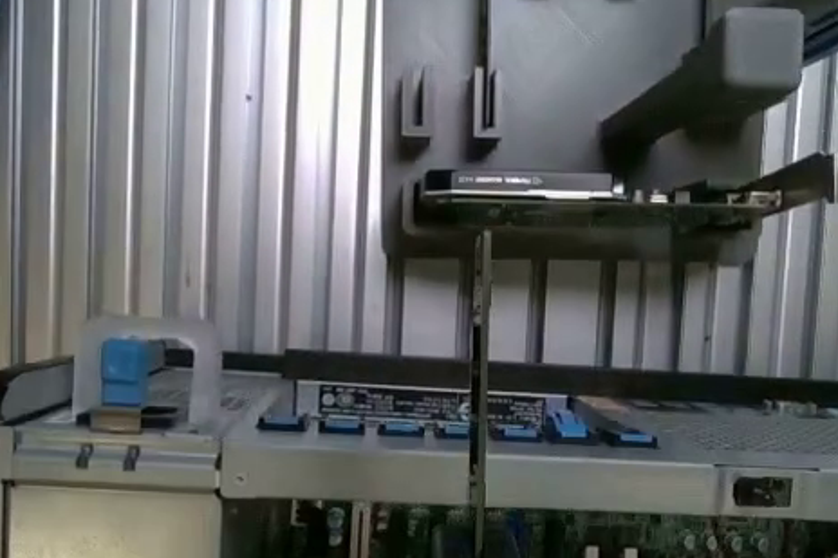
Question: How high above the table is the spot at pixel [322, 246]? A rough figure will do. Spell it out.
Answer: Zero centimetres

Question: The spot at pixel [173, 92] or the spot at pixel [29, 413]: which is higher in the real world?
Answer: The spot at pixel [29, 413]

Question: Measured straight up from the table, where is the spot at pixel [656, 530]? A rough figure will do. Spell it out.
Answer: Two centimetres

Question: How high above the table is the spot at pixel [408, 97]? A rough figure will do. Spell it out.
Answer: Two centimetres

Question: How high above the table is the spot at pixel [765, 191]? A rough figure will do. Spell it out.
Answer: Seven centimetres

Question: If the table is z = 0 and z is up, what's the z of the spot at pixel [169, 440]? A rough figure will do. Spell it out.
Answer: Sixteen centimetres

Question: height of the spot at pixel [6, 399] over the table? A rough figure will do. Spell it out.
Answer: Sixteen centimetres

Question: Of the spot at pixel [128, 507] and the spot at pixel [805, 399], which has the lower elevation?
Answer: The spot at pixel [805, 399]

